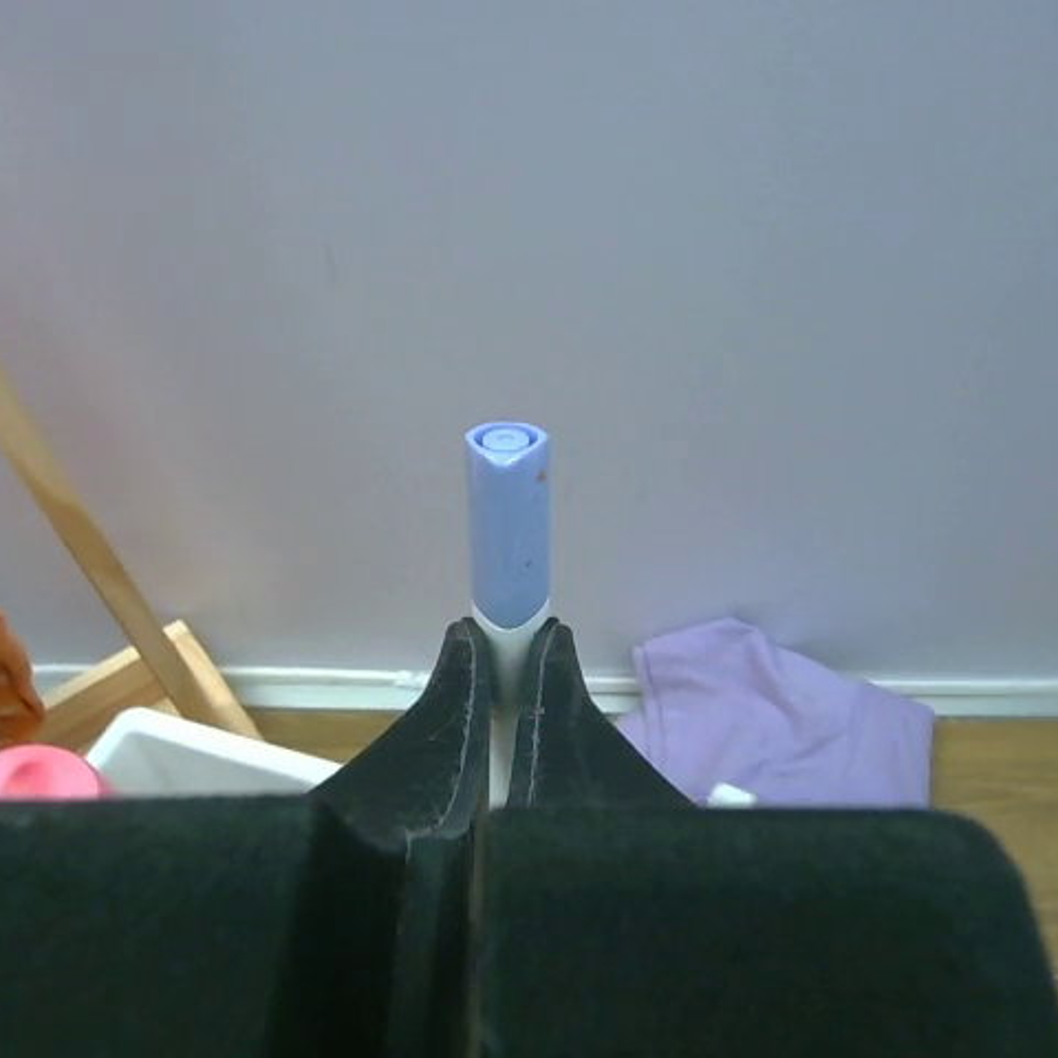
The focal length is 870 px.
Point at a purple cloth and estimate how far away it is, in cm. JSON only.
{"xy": [739, 710], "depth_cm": 56.2}
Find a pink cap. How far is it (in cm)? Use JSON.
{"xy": [25, 772], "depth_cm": 21.9}
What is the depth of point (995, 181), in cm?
38.1
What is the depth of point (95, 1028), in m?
0.03
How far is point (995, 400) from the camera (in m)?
0.46
